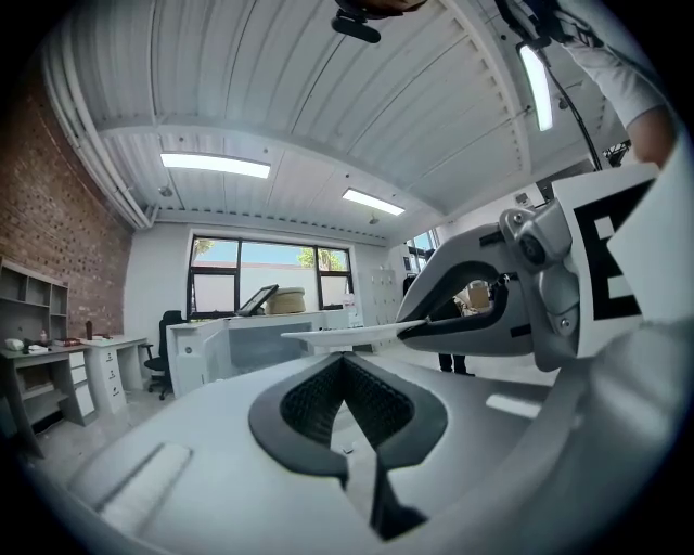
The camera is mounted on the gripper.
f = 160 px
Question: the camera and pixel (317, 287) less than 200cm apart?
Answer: No

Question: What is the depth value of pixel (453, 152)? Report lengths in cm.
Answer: 171.8cm

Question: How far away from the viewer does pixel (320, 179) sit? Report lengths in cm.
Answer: 225.1cm

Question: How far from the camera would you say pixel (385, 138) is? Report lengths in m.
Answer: 1.584m

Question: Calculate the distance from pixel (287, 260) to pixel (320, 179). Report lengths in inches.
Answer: 72.7in

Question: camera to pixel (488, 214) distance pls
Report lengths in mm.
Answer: 3632mm

